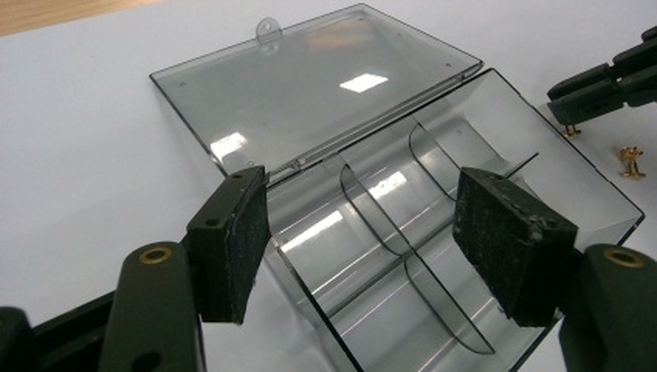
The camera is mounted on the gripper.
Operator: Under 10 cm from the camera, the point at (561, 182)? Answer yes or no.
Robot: no
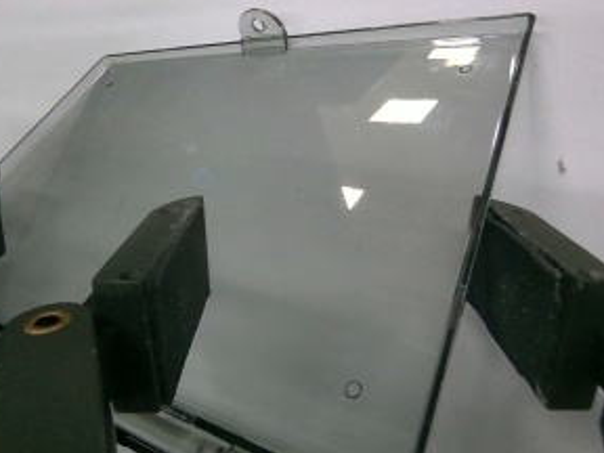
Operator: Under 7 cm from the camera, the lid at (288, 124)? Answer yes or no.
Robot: no
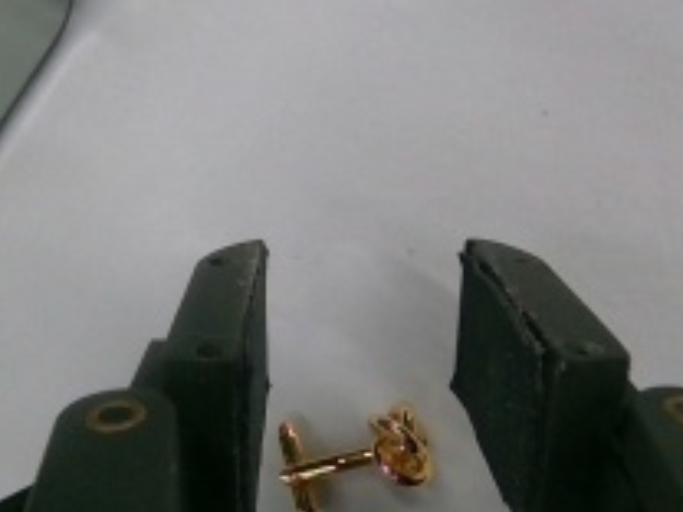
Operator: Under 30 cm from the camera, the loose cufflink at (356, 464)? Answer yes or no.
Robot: yes
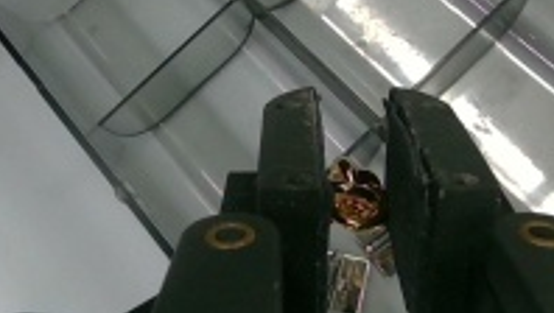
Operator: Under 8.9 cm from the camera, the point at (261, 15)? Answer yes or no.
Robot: no
